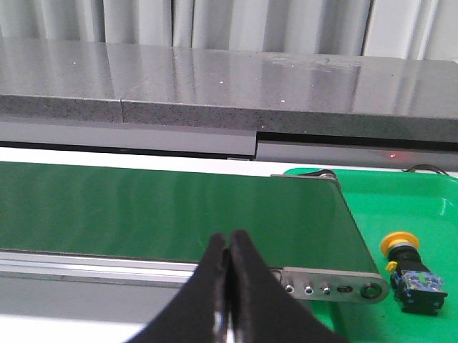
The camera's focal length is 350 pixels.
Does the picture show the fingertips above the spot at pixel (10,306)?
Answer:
yep
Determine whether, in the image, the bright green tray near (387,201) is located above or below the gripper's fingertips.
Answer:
above
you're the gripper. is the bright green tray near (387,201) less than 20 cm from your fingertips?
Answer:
nope
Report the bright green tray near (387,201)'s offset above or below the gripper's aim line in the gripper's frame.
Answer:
15.0 cm down
